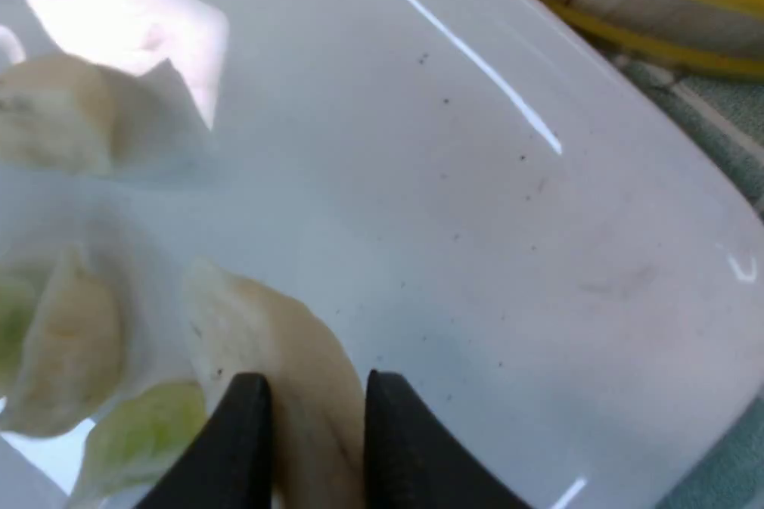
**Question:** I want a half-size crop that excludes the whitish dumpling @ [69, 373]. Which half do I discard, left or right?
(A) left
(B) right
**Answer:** A

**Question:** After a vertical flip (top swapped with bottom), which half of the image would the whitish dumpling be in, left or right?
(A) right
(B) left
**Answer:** B

